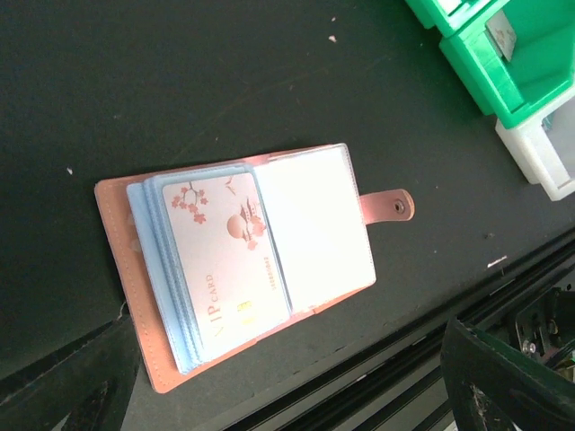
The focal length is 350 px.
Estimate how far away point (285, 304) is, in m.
0.202
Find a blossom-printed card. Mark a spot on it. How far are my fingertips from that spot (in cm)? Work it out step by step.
Where the fingertips would meet: pixel (290, 339), depth ≈ 9.6 cm
Blossom-printed card: pixel (220, 229), depth ≈ 18.3 cm
Ahead = object depth − fingertip depth = 18.3 − 9.6 = 8.7 cm
Right of the fingertips ≈ -3.6 cm
Down from the fingertips ≈ -2.7 cm
Straight-line distance = √(ahead² + right² + down²) = √(8.7² + (-3.6)² + (-2.7)²) = 9.8 cm
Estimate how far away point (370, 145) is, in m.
0.278
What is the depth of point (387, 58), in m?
0.305
